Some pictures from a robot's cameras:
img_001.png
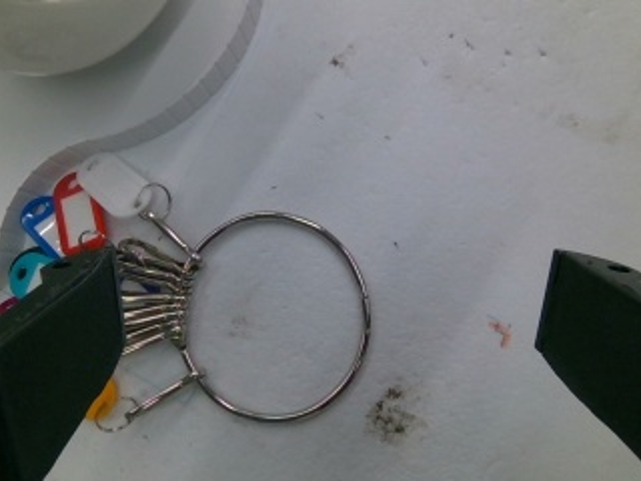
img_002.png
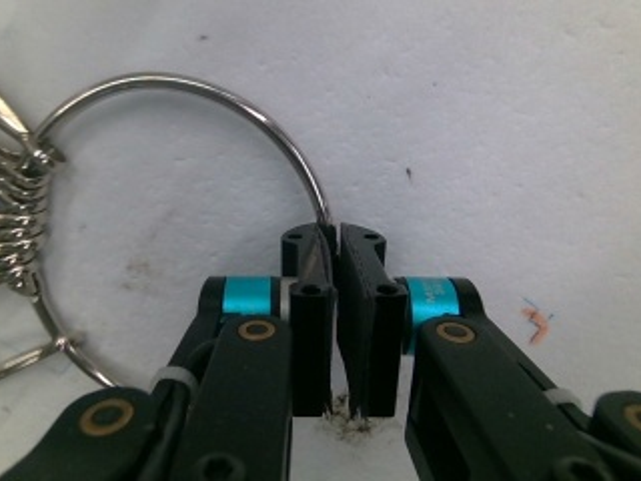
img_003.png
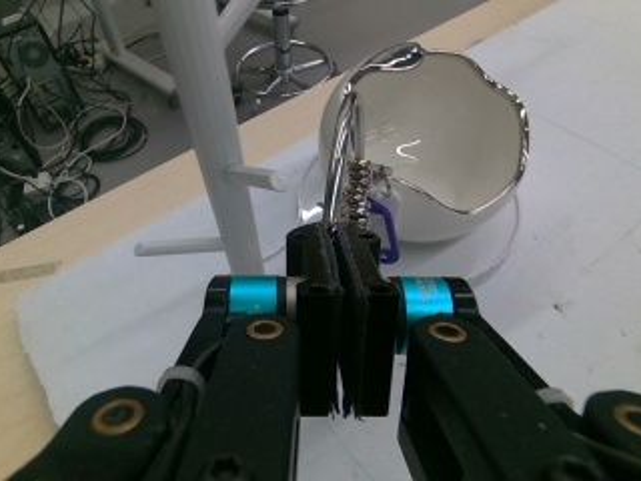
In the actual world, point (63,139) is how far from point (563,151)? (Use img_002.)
Roughly 12.2 cm in a straight line.
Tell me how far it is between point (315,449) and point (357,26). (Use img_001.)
Best guess: 18.8 cm.
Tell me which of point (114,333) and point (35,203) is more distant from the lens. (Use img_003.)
Probably point (35,203).
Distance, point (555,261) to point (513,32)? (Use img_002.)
Looks like 5.6 cm.
